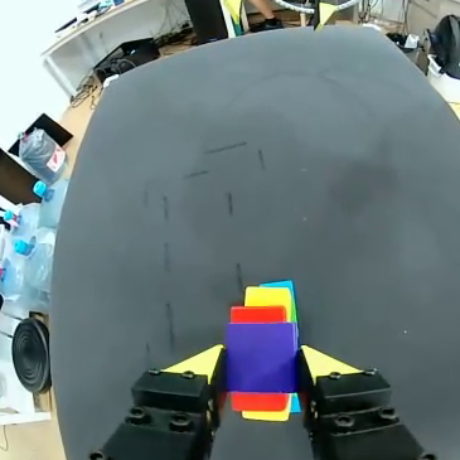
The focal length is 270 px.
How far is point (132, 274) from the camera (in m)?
0.30
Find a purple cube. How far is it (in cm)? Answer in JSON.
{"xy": [261, 358], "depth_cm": 10.9}
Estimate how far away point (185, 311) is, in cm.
27.3
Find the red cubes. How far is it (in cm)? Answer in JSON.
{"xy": [257, 314], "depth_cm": 14.9}
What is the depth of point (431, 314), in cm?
23.2
